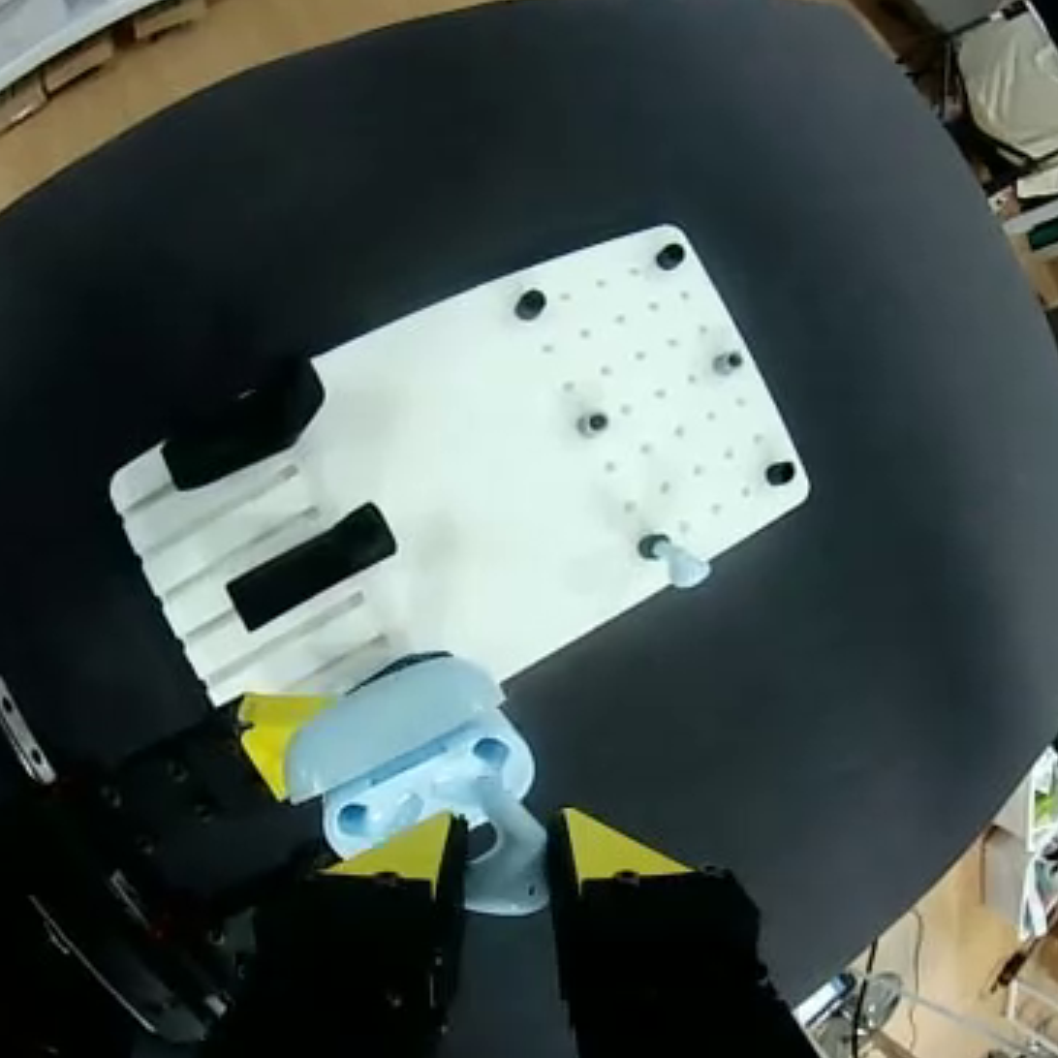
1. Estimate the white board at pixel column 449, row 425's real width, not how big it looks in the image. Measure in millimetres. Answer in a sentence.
The estimated width of the white board at pixel column 449, row 425 is 158 mm.
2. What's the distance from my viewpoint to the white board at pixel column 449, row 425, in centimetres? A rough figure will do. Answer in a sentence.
The white board at pixel column 449, row 425 appears at a camera distance of 25 cm.
